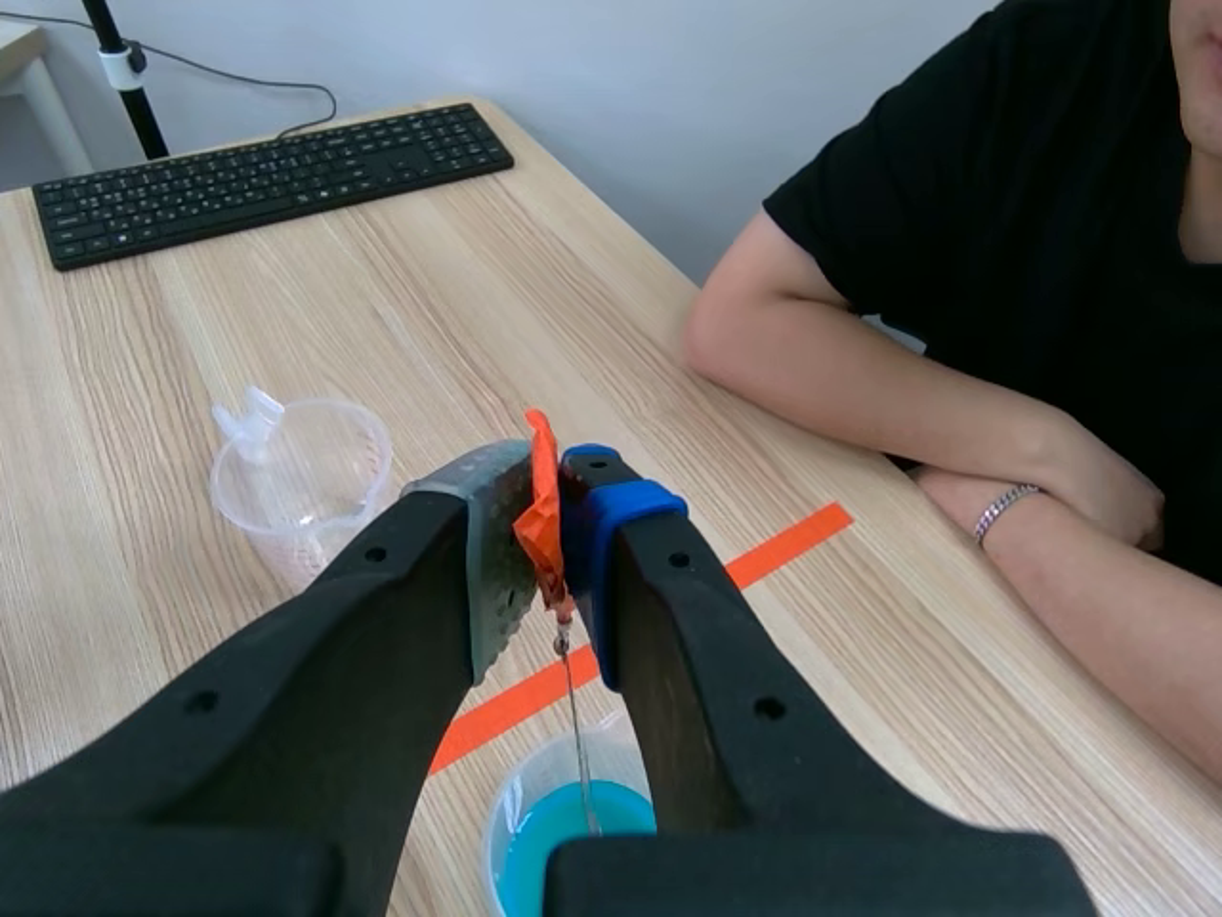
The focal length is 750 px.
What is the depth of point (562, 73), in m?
0.817
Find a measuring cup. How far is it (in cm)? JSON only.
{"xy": [302, 467], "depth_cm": 45.1}
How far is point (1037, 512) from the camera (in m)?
0.477
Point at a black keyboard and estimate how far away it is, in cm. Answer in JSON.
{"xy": [188, 199], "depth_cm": 66.2}
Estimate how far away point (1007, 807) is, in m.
0.397
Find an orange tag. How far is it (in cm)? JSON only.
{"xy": [537, 530], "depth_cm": 11.0}
